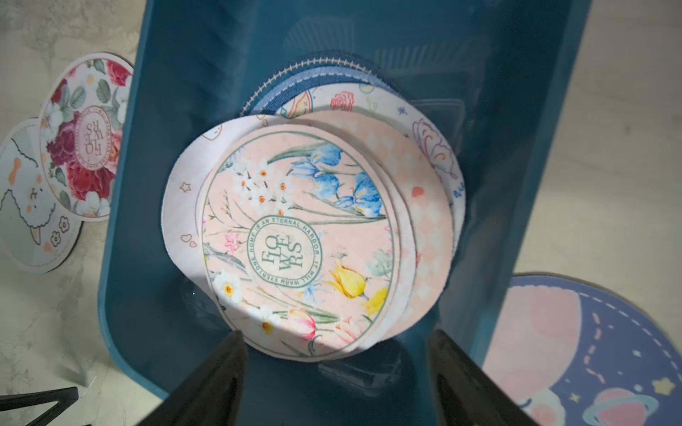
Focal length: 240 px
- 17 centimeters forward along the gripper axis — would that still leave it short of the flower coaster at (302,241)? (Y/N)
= N
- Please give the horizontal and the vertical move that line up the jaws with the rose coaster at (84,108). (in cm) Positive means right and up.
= [-30.2, 6.3]
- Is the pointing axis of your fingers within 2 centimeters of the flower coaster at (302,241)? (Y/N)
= N
